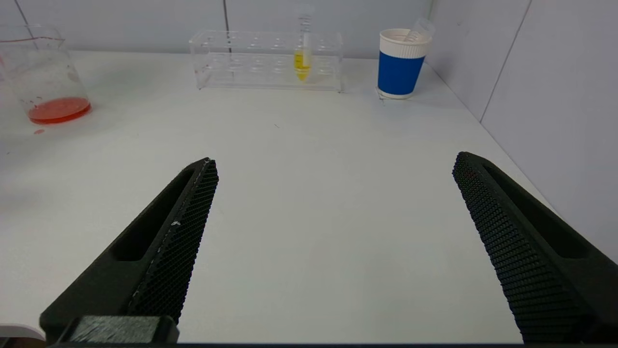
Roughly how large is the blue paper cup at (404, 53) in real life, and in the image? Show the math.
Physical size: about 11.1 cm
Edge pixels: (402, 98), (406, 29)
Size in the image = sqrt((406 - 402)^2 + (98 - 29)^2) = 69 px
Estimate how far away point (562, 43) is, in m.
0.310
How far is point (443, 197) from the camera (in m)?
0.324
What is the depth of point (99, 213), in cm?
29.0
